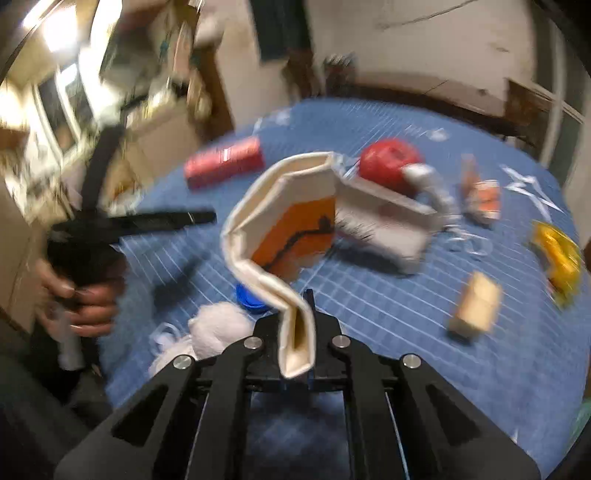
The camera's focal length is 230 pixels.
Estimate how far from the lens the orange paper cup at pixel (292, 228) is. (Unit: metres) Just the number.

0.107

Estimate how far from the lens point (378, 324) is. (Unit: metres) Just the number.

0.166

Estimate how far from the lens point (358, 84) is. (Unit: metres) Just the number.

0.803

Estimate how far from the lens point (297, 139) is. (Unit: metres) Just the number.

0.429

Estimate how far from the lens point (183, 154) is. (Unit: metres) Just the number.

1.364

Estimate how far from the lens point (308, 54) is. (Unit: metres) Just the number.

1.336

